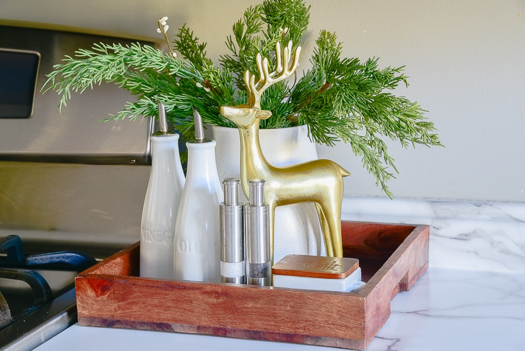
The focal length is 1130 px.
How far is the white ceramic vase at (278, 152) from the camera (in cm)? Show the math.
Endpoints: (273, 129), (273, 262)
Actual size ≈ 19.8 cm
Size in the image = 262 - 129 = 133 px
Distance = focal length · actual size / size in the image = 1130 · 19.8 / 133 = 168.2 cm
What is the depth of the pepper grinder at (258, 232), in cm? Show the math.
Endpoints: (254, 179), (258, 285)
Actual size ≈ 14.6 cm
Size in the image = √((258 - 254)² + (285 - 179)²) = 106 px
Distance = focal length · actual size / size in the image = 1130 · 14.6 / 106 = 155.6 cm
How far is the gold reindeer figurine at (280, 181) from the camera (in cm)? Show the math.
Endpoints: (257, 53), (336, 257)
Actual size ≈ 31.2 cm
Size in the image = √((336 - 257)² + (257 - 53)²) = 219 px
Distance = focal length · actual size / size in the image = 1130 · 31.2 / 219 = 161.0 cm
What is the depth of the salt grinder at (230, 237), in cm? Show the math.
Endpoints: (231, 178), (232, 283)
Actual size ≈ 14.4 cm
Size in the image = √((232 - 231)² + (283 - 178)²) = 105 px
Distance = focal length · actual size / size in the image = 1130 · 14.4 / 105 = 155.0 cm
